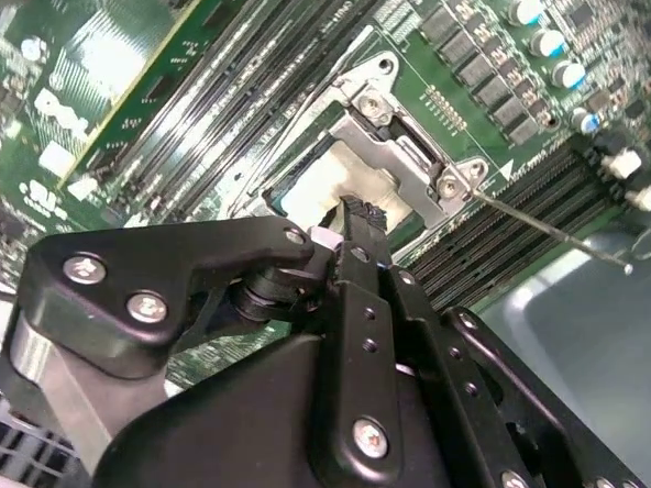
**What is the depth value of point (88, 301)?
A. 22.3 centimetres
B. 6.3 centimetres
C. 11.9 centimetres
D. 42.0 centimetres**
B.

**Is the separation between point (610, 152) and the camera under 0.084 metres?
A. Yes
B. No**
B.

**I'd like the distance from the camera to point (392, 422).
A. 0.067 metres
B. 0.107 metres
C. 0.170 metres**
A.

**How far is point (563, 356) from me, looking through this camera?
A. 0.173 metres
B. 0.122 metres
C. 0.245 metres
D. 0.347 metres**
A.

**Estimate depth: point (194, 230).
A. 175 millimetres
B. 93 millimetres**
B.

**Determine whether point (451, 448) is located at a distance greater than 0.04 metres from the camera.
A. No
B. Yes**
B.

